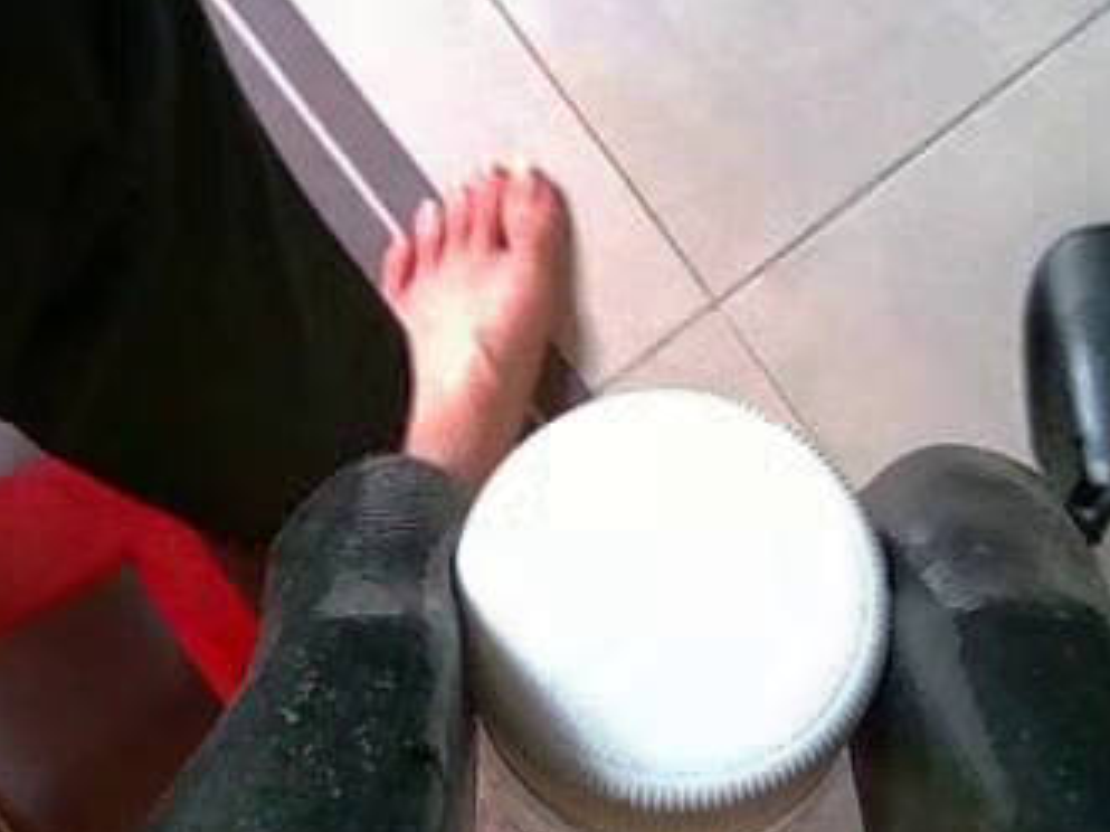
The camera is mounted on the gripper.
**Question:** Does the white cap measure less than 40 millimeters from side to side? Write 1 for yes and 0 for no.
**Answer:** 1

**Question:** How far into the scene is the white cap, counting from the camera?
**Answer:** around 85 millimeters

